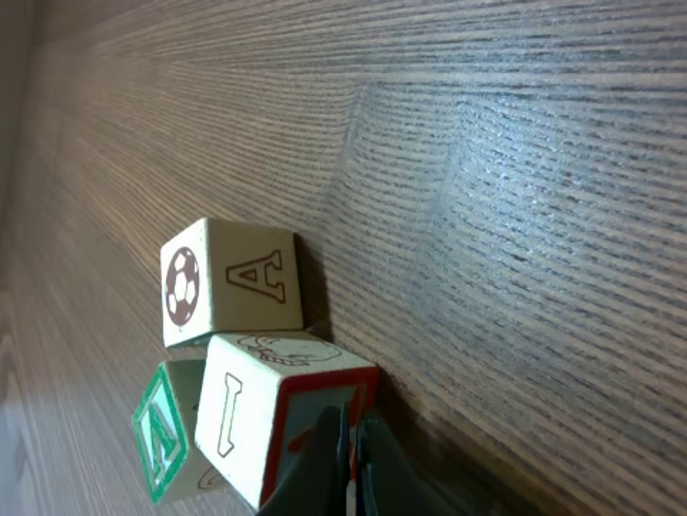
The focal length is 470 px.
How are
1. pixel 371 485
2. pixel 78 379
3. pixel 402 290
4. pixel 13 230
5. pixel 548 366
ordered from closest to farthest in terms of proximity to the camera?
pixel 371 485
pixel 548 366
pixel 402 290
pixel 78 379
pixel 13 230

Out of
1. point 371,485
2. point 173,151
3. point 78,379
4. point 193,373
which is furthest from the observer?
point 78,379

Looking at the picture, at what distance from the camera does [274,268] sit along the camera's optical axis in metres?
0.130

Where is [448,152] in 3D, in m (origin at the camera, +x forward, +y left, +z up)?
(0.103, -0.024, 0.023)

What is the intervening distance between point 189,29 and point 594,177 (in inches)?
7.89

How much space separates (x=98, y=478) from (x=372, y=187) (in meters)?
0.238

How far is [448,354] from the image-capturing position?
98 millimetres

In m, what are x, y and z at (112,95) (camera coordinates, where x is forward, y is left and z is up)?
(0.297, 0.147, 0.104)

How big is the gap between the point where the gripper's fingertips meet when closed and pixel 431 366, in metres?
0.022

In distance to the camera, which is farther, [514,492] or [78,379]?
[78,379]

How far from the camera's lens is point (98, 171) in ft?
0.994

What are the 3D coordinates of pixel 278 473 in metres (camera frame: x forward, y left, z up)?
(0.094, 0.013, -0.044)

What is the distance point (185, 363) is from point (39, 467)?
12.35 inches

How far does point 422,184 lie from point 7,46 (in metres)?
0.661

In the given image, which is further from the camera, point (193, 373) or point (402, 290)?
point (193, 373)

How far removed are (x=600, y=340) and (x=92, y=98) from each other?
0.361m

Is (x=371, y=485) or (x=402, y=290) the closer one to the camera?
(x=371, y=485)

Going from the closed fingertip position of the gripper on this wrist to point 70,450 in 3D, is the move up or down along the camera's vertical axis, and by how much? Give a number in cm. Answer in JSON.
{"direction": "down", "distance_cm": 8.8}

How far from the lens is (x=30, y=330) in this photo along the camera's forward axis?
418 mm

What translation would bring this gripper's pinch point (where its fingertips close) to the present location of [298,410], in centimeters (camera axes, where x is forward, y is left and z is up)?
(0.1, 1.1, 0.3)

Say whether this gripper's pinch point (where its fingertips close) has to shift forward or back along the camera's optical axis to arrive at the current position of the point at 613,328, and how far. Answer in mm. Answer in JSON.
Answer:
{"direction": "back", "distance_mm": 19}

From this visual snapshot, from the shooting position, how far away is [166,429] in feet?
0.415

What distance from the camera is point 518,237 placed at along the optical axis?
3.51 inches

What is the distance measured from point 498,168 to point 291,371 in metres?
0.060

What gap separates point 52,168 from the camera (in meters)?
0.412

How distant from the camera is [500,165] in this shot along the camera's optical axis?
0.093 m

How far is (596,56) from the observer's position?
0.267 ft
